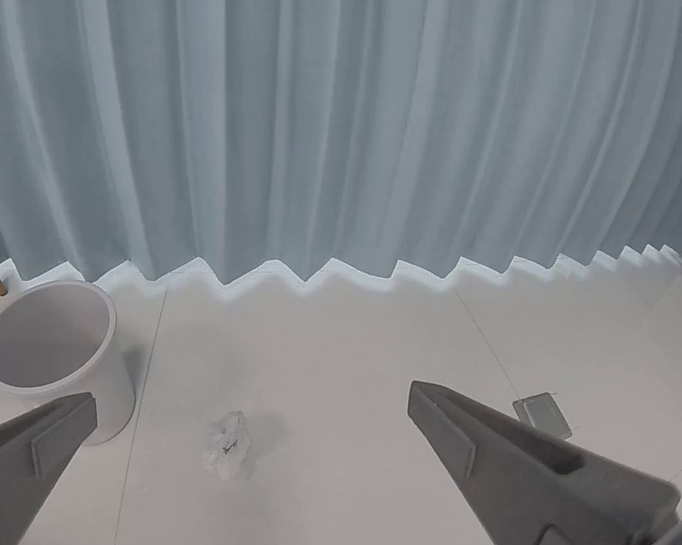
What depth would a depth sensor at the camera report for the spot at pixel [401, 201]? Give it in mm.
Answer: 800
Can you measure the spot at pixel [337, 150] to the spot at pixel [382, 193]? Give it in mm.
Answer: 160
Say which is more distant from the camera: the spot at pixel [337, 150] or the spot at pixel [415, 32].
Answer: spot at pixel [337, 150]
